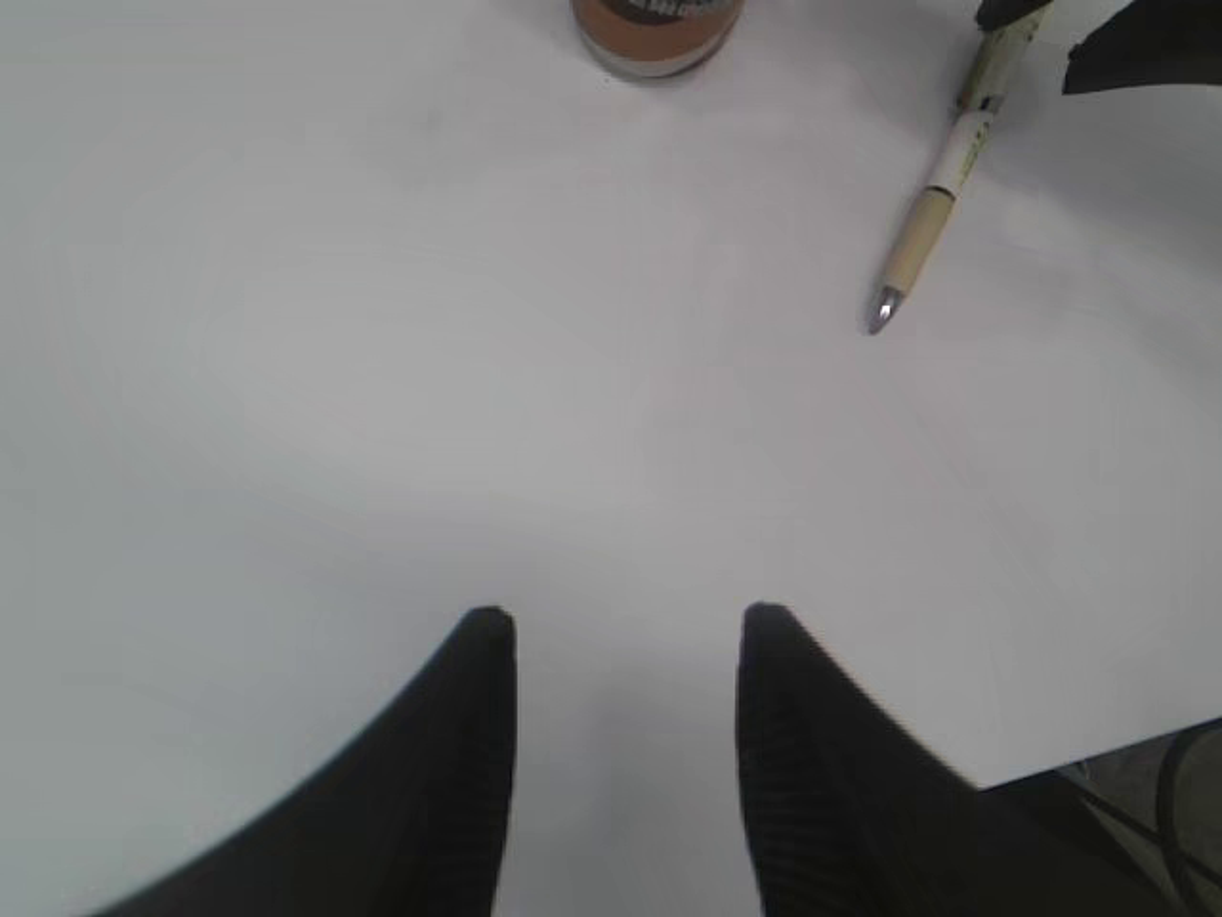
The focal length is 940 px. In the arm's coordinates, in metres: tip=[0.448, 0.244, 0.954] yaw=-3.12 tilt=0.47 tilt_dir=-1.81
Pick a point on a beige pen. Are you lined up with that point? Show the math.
Beige pen: at (999, 56)
Going straight down, the gripper lands at: (547, 569)
Offset right in the picture ~ 0.158 m
Offset up in the picture ~ 0.180 m
Picture right, in the arm's axes = (cos(yaw), sin(yaw)) = (cos(-3.12), sin(-3.12)) = (-1.000, -0.022)
Picture up, in the arm's axes = (-sin(yaw), cos(yaw)) = (0.022, -1.000)
Move = offset right * picture right + offset up * picture up = 0.158 * (-1.000, -0.022) + 0.180 * (0.022, -1.000) = (-0.154, -0.183) m
Goal = tip + move = (0.448, 0.244) + (-0.154, -0.183) = (0.294, 0.061) m
Distance to move = sqrt((-0.154)**2 + (-0.183)**2) = 0.239 m
Lined up (within 0.02 m)? 0.239 >= 0.02, so no
